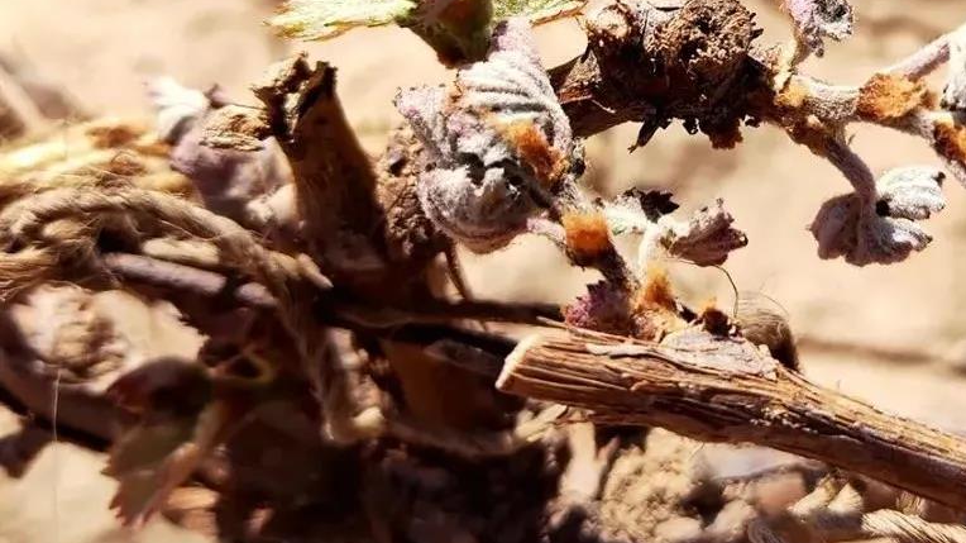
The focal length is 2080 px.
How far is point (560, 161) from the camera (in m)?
0.256
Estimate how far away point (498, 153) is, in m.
0.254
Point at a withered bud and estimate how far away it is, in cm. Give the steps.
Position in the image: (880, 219)
Opposite edges: (817, 249), (941, 189)
Span in pixels = sqrt((941 - 817)^2 + (249 - 189)^2) = 138 px
Real span ≈ 1.8 cm
Distance = focal length * real span / span in pixels = 2080 * 1.8 / 138 = 27.1 cm
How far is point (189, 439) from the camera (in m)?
0.323
